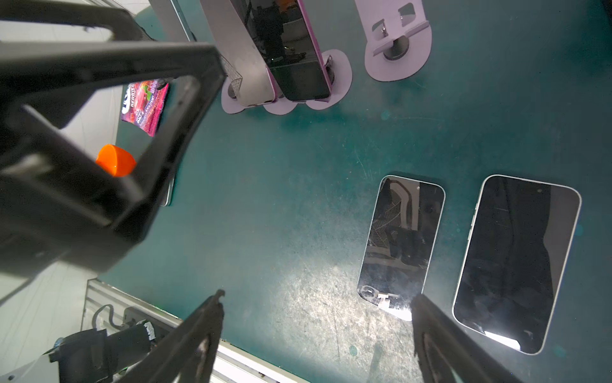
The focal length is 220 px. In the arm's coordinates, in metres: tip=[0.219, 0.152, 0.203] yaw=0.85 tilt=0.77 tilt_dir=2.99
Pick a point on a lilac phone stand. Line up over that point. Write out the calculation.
Lilac phone stand: pixel (394, 21)
Spot straight below the gripper: (386, 253)
Offset right in the picture ≈ 0.030 m
Offset up in the picture ≈ 0.228 m
Picture right, in the arm's axes = (cos(yaw), sin(yaw)) = (cos(0.85), sin(0.85)) = (0.660, 0.751)
Picture up, in the arm's axes = (-sin(yaw), cos(yaw)) = (-0.751, 0.660)
Move = offset right * picture right + offset up * picture up = 0.030 * (0.660, 0.751) + 0.228 * (-0.751, 0.660) = (-0.151, 0.173) m
Target = tip + move = (0.219, 0.152) + (-0.151, 0.173) = (0.068, 0.325) m
Length of the move = sqrt((-0.151)^2 + 0.173^2) = 0.230 m
Already lined up (within 0.02 m)? 0.230 >= 0.02, so no
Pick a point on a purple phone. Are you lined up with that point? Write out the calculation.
Purple phone: pixel (277, 24)
Spot straight below the gripper: (386, 253)
Offset right in the picture ≈ -0.073 m
Offset up in the picture ≈ 0.218 m
Picture right, in the arm's axes = (cos(yaw), sin(yaw)) = (cos(0.85), sin(0.85)) = (0.660, 0.751)
Picture up, in the arm's axes = (-sin(yaw), cos(yaw)) = (-0.751, 0.660)
Move = offset right * picture right + offset up * picture up = -0.073 * (0.660, 0.751) + 0.218 * (-0.751, 0.660) = (-0.212, 0.089) m
Target = tip + move = (0.219, 0.152) + (-0.212, 0.089) = (0.007, 0.241) m
Length of the move = sqrt((-0.212)^2 + 0.089^2) = 0.230 m
Lined up (within 0.02 m)? 0.230 >= 0.02, so no
